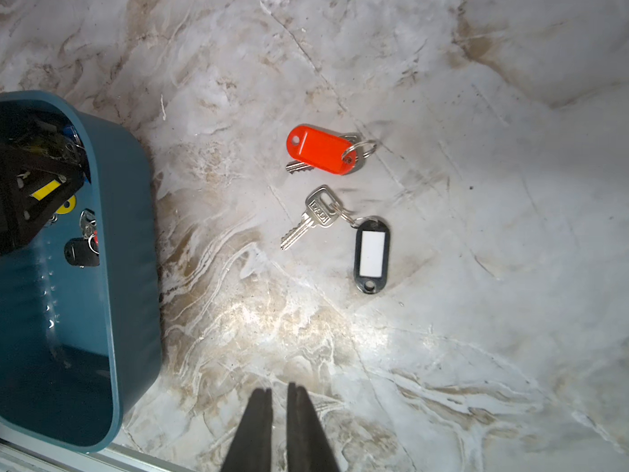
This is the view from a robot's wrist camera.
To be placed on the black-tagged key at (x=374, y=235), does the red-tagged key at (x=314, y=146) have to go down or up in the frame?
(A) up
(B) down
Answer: (B) down
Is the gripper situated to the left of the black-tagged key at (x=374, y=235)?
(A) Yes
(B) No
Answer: (A) Yes
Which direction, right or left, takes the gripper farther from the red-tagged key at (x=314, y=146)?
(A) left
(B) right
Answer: (A) left
